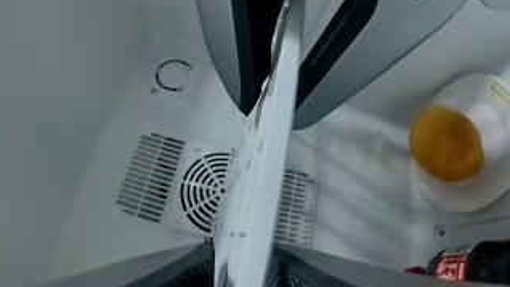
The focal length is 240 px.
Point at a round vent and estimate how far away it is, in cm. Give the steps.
Position in the image: (202, 183)
Endpoints: (192, 223), (211, 153)
Apparent span = √((211 - 192)² + (223 - 153)²) = 73 px
True span ≈ 7.0 cm
Distance from the camera = focal length × true span / apparent span = 240 × 7.0 / 73 = 23.0 cm
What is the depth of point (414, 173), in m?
0.255
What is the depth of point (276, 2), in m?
0.101
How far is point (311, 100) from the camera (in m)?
0.101
